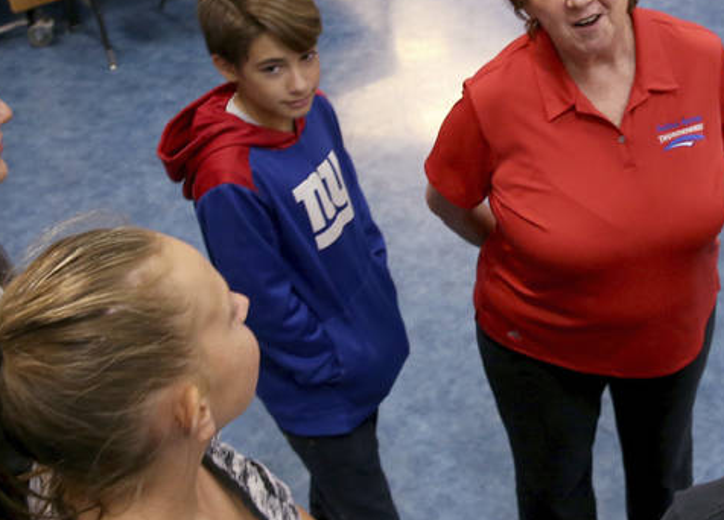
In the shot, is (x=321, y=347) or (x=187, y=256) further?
(x=321, y=347)

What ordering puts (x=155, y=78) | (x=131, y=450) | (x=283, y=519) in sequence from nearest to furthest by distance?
(x=131, y=450) < (x=283, y=519) < (x=155, y=78)

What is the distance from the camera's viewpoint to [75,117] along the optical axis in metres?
4.62

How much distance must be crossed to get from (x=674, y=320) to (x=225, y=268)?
82 cm

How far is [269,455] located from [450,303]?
0.80m

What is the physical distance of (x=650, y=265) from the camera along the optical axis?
1756 mm

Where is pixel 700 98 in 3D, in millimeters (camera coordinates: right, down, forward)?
(624, -297, 1780)

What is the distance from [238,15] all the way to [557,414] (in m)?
0.98

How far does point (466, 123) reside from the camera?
6.09 feet

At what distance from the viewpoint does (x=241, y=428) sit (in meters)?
3.06

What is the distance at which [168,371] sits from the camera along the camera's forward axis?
1.09 meters

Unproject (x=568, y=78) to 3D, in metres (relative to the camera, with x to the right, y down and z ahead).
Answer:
(0.37, -0.33, 1.77)

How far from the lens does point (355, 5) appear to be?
5.44 metres

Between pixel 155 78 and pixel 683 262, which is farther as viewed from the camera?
pixel 155 78

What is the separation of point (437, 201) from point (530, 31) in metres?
0.39

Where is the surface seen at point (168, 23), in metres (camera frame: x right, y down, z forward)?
(-1.01, -1.26, 5.46)

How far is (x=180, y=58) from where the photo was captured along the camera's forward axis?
5073 millimetres

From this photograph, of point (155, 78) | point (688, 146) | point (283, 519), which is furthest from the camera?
point (155, 78)

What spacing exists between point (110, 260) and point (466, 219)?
3.44 feet

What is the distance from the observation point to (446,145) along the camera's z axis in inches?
74.8

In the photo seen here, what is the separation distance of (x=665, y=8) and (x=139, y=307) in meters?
4.54

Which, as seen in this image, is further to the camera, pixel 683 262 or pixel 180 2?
pixel 180 2

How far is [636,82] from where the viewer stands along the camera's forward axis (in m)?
1.74
